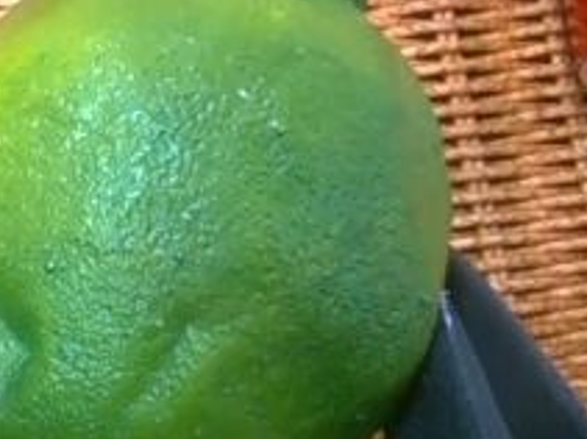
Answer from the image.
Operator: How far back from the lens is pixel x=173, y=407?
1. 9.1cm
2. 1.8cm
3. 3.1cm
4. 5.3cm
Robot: 1
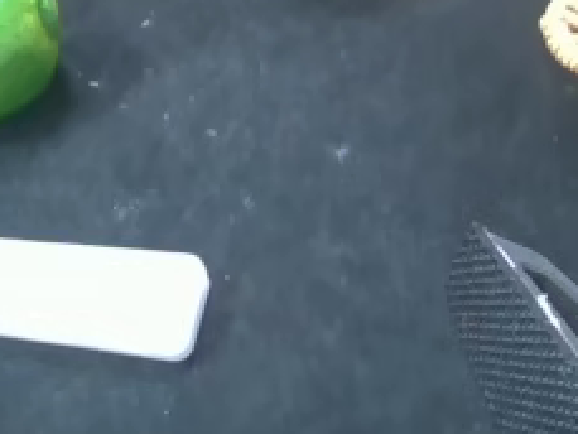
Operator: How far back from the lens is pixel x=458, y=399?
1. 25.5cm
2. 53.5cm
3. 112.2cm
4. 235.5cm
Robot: 1
